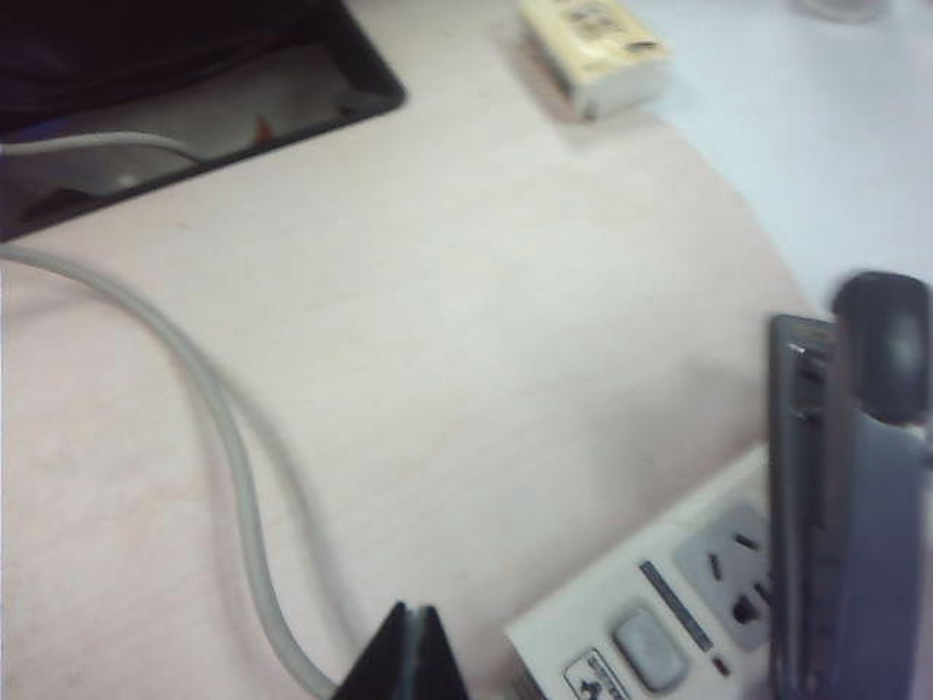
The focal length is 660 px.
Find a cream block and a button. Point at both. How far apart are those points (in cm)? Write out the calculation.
Cream block: pixel (595, 51), depth ~ 34.1 cm
Button: pixel (650, 651), depth ~ 19.3 cm
Gap in the image plane ~ 24.1 cm
Depth gap = 34.1 - 19.3 = 14.8 cm
Straight-line distance = sqrt(gap in the image plane**2 + depth gap**2) = sqrt(24.1**2 + 14.8**2) = 28.3 cm
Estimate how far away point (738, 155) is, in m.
0.34
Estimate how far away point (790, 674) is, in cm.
18.4
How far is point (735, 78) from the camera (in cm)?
37.5
